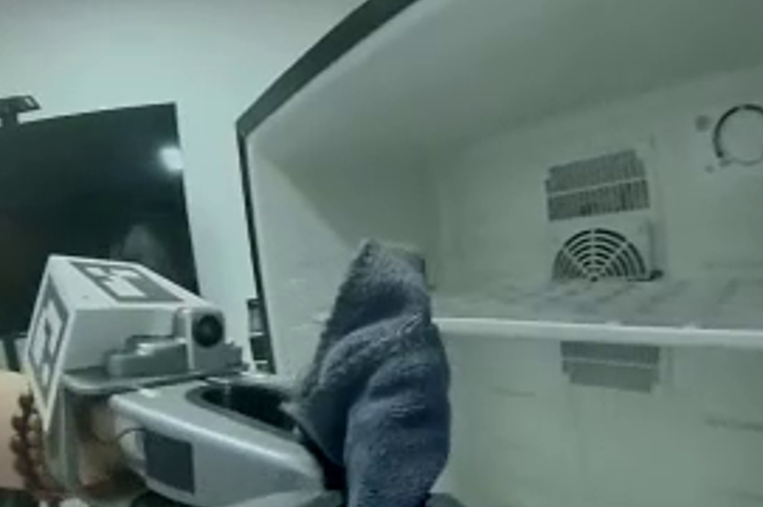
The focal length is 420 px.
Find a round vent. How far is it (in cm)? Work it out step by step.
Pixel: (601, 249)
Endpoints: (558, 254), (643, 254)
Apparent size = 643 − 558 = 85 px
Real size ≈ 6.9 cm
Distance from the camera = focal length × real size / apparent size = 420 × 6.9 / 85 = 34.1 cm
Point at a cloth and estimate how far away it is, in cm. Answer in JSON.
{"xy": [381, 418], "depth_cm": 10.2}
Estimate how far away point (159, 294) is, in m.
0.213
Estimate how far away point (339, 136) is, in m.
0.337
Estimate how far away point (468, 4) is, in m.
0.166
